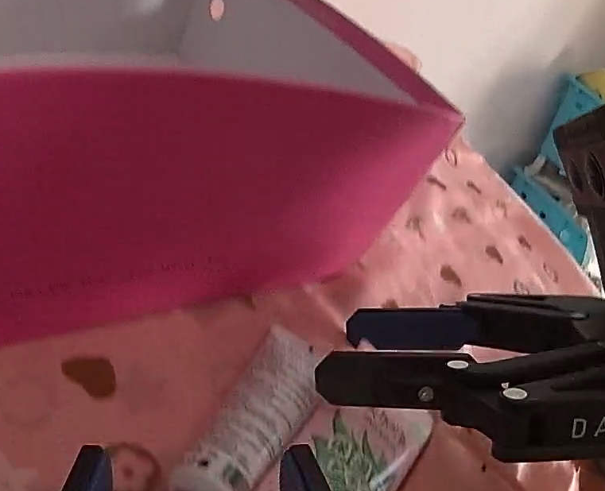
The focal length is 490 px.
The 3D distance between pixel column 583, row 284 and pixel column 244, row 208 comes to 38.4cm.
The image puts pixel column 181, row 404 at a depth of 16.3cm.
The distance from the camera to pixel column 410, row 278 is 28.3cm.
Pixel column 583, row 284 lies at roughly 41.4cm from the camera.
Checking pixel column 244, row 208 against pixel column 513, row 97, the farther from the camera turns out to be pixel column 513, row 97.
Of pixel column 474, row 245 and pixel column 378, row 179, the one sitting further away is pixel column 474, row 245.
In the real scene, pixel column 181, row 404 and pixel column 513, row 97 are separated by 77.9cm, point to point.
